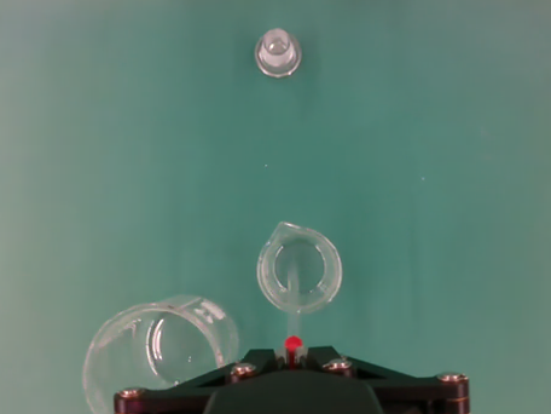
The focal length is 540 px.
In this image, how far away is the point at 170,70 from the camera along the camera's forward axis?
46.9 cm

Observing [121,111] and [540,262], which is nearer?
[540,262]

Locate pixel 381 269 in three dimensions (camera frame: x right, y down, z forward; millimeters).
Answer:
(87, 51, 446)

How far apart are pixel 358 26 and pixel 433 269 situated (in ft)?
0.699

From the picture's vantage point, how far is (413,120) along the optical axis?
17.85 inches

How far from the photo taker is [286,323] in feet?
1.469

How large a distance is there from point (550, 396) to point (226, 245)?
0.950 feet

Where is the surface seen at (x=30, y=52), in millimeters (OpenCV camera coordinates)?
(-208, -131, 477)

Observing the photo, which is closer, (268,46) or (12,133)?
(268,46)

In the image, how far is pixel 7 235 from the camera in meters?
0.467

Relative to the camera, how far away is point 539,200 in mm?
443

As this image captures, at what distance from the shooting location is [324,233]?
451 mm

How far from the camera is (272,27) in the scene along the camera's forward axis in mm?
467

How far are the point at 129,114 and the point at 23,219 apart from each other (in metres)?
0.125

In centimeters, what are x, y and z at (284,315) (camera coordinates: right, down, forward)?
(0.7, 8.9, 44.9)

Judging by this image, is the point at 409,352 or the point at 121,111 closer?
the point at 409,352

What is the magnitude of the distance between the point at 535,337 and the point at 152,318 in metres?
0.312

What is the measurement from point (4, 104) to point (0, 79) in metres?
0.022

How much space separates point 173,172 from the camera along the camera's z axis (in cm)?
46.2

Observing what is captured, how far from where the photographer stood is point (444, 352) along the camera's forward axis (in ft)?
1.439

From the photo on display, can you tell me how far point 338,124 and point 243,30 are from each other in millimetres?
113
